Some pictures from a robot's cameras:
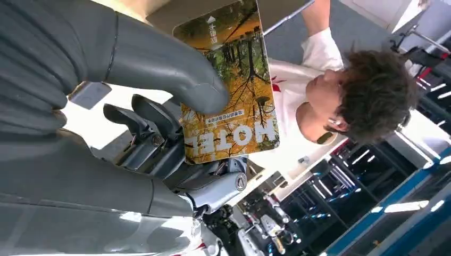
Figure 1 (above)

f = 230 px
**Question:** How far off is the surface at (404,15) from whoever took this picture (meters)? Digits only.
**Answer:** 0.55

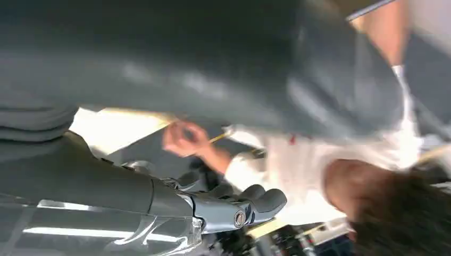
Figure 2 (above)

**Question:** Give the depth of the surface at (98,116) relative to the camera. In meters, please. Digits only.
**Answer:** 0.50

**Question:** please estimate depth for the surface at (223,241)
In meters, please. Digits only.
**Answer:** 1.73

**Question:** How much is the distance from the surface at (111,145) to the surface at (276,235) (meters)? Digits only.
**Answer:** 3.92

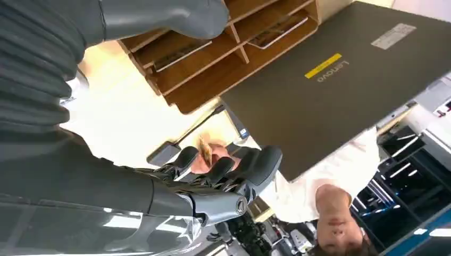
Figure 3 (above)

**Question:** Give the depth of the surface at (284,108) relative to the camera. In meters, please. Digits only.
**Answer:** 0.38

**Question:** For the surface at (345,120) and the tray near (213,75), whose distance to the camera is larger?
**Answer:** surface at (345,120)

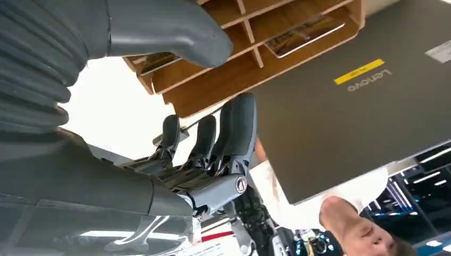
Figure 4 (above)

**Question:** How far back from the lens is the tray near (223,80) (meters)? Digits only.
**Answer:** 0.23

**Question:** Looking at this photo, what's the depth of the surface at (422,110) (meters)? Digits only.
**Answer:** 0.27

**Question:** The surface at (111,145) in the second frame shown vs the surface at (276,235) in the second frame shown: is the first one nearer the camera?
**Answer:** yes

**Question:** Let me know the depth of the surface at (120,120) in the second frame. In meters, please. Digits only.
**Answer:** 0.53

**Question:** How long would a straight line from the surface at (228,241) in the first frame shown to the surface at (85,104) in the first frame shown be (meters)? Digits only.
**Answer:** 1.61

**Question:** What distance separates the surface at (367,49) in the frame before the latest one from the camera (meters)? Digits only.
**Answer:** 0.38

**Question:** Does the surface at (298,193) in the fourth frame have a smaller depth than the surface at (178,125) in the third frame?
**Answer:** yes

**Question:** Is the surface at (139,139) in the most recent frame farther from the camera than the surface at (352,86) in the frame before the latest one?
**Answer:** yes

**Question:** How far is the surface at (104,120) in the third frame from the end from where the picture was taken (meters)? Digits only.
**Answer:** 0.52

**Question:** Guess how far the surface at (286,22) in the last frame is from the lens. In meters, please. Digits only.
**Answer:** 0.20

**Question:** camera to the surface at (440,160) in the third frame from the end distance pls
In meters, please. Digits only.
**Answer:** 2.29

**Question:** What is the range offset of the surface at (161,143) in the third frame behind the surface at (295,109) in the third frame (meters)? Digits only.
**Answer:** 0.14

